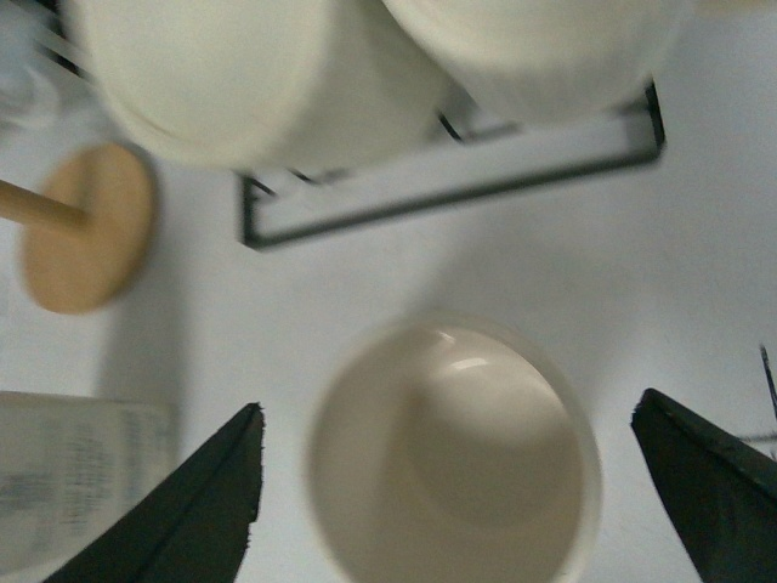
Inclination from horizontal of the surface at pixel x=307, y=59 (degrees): 85
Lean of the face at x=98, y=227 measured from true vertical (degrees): 85
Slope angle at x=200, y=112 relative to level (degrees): 29
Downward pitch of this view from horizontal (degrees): 67
